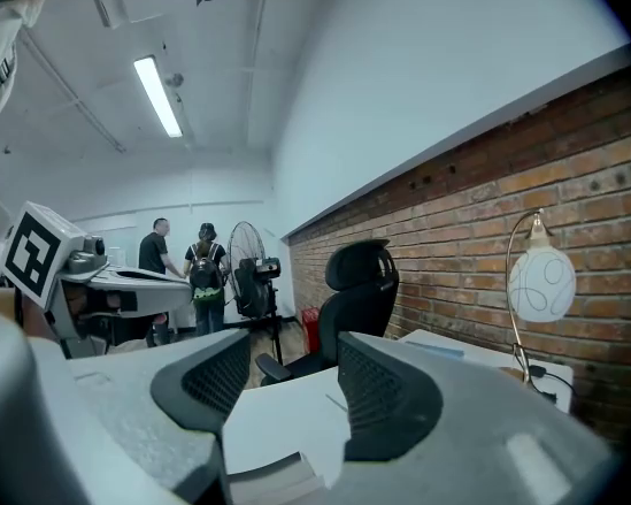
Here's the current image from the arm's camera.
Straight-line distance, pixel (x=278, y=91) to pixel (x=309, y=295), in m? 2.59
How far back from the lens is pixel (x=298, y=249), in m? 2.43
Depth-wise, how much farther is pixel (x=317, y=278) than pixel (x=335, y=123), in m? 0.91
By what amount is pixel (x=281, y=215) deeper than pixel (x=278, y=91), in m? 0.94
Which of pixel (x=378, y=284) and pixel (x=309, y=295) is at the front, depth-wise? pixel (x=378, y=284)
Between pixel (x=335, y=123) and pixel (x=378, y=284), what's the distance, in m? 1.00
